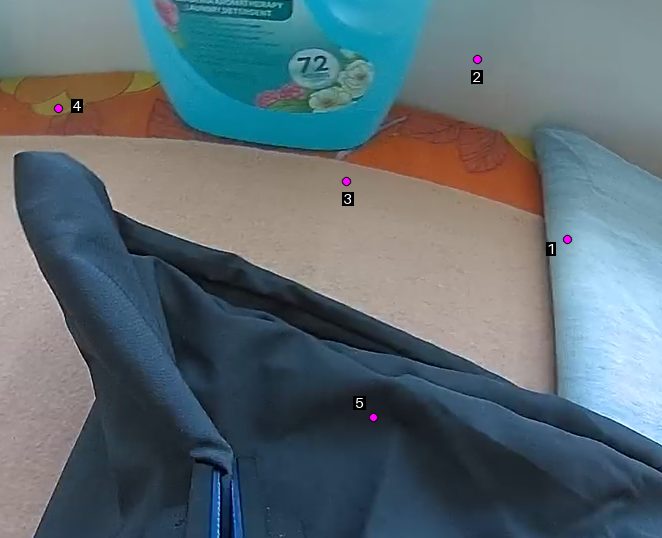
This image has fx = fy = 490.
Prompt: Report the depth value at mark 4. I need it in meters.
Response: 0.308 metres

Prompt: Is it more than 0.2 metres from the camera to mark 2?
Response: Yes

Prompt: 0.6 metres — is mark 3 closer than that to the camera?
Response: Yes

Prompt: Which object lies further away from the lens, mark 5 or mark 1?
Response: Mark 1

